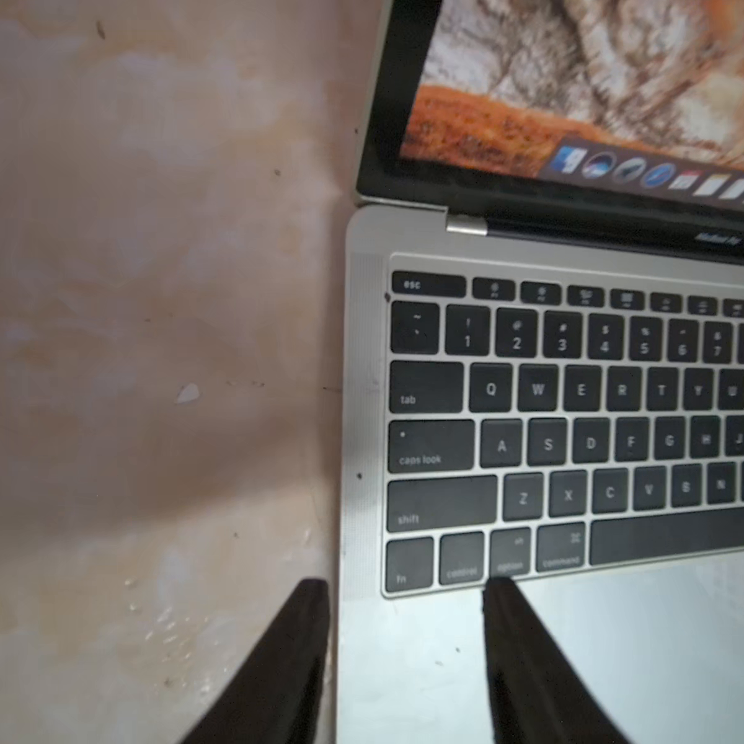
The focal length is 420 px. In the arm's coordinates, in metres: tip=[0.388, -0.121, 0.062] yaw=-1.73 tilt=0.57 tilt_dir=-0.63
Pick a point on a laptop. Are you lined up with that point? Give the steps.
Laptop: pixel (669, 197)
Spot straight below the gripper: (366, 540)
Gap right in the picture ≈ 0.100 m
Gap up in the picture ≈ 0.105 m
Picture right, in the arm's axes = (cos(yaw), sin(yaw)) = (cos(-1.73), sin(-1.73)) = (-0.159, -0.987)
Picture up, in the arm's axes = (-sin(yaw), cos(yaw)) = (0.987, -0.159)
Move = gap right × picture right + gap up × picture up = 0.100 × (-0.159, -0.987) + 0.105 × (0.987, -0.159) = (0.088, -0.115) m
Target = tip + move = (0.388, -0.121) + (0.088, -0.115) = (0.476, -0.236) m
Length of the move = √(0.088² + (-0.115)²) = 0.145 m
Lined up (within 0.02 m)? 0.145 ≥ 0.02, so no
